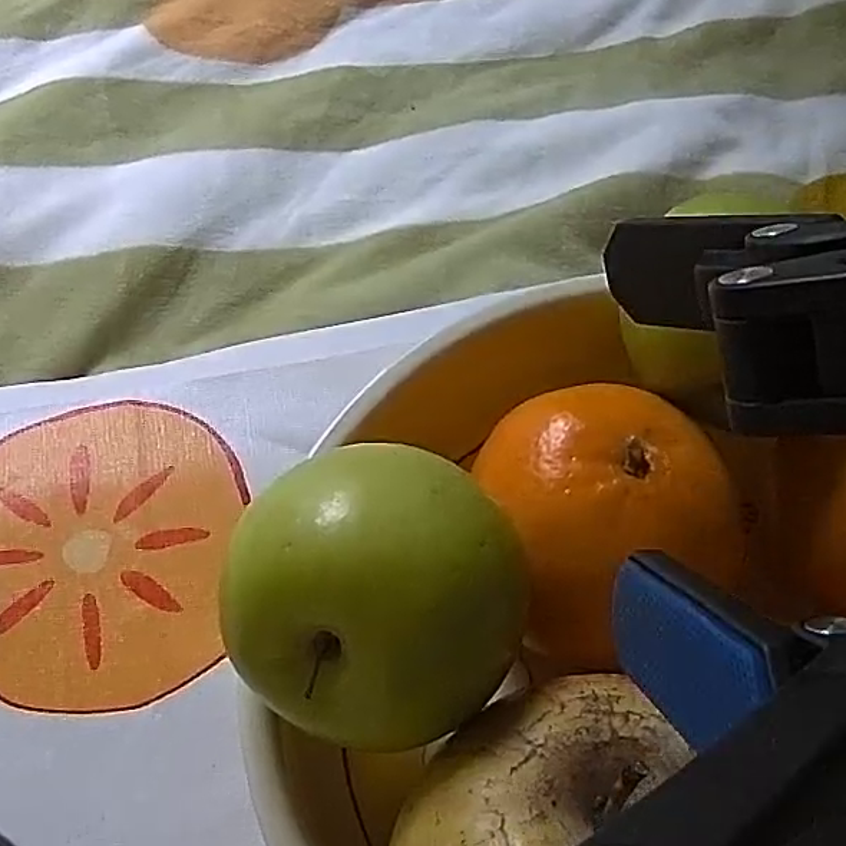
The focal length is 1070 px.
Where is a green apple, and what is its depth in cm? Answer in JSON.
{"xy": [370, 577], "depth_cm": 16.7}
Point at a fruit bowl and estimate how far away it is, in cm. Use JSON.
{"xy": [321, 803], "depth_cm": 18.4}
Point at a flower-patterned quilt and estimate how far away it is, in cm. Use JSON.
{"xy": [202, 20], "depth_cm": 66.8}
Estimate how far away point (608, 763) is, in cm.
15.7
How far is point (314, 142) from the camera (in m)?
0.602
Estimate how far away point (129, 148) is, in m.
0.593
